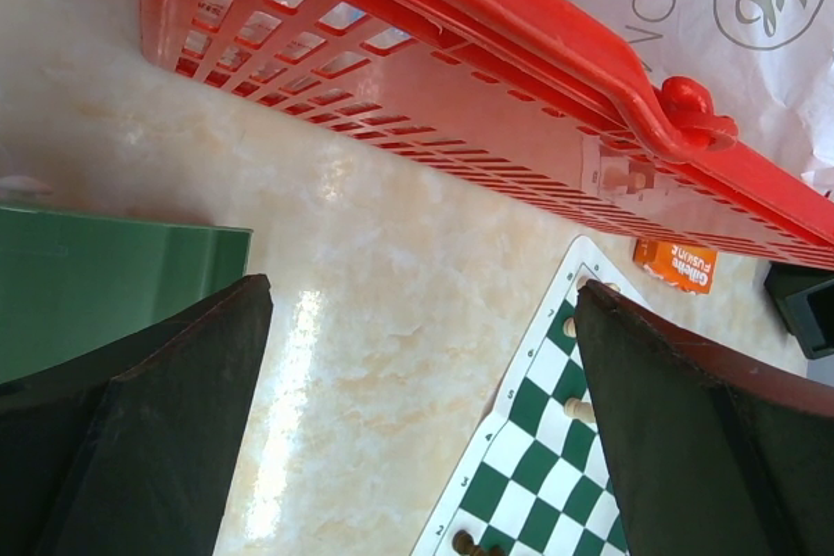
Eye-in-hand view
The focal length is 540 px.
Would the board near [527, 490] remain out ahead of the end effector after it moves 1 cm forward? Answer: yes
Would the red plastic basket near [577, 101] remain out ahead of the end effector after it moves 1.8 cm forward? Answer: yes
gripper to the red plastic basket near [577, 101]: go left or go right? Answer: Right.
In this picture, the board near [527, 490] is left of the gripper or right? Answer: I'd say right.
